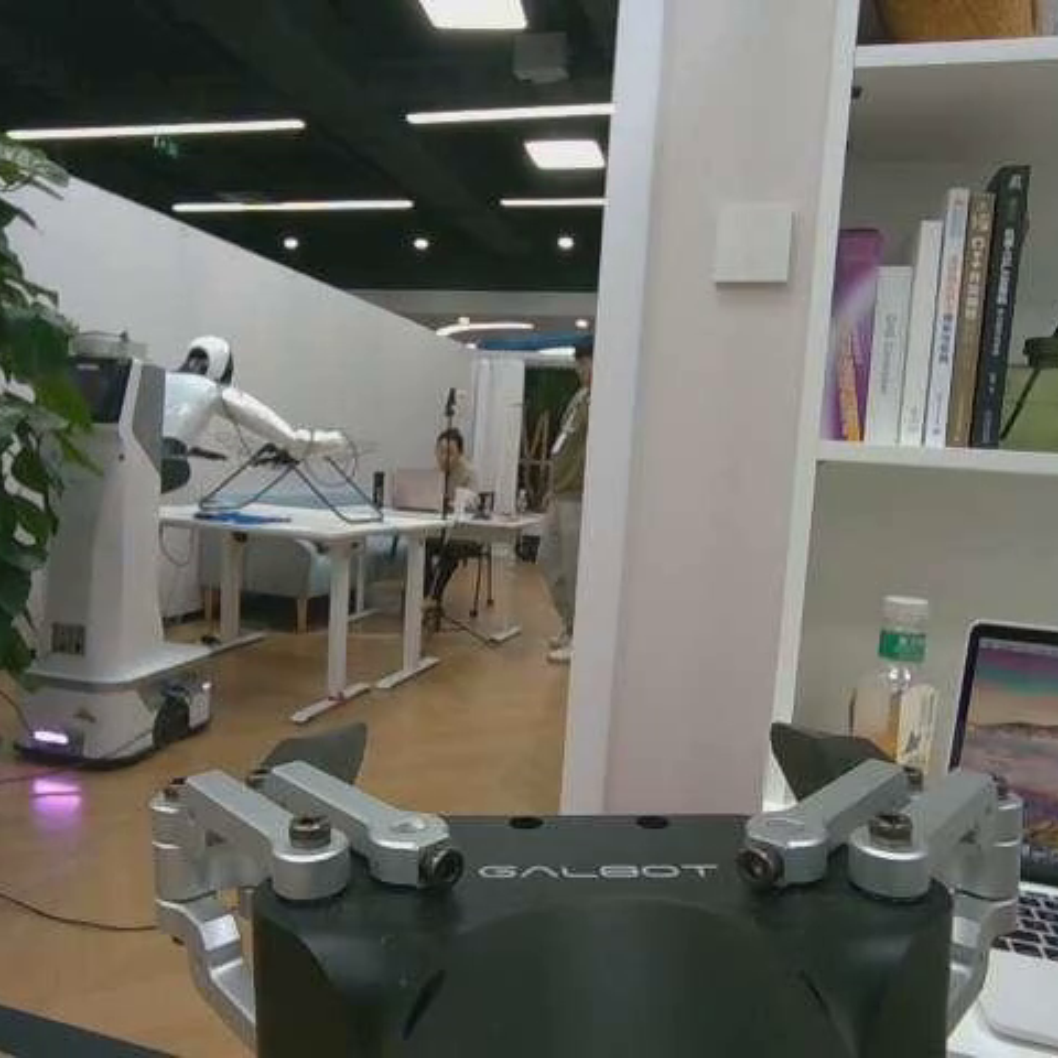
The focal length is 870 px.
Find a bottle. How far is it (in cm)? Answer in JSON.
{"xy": [891, 704], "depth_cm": 79.1}
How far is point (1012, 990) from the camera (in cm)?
53.4
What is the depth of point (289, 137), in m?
6.600
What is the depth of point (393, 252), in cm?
668.0
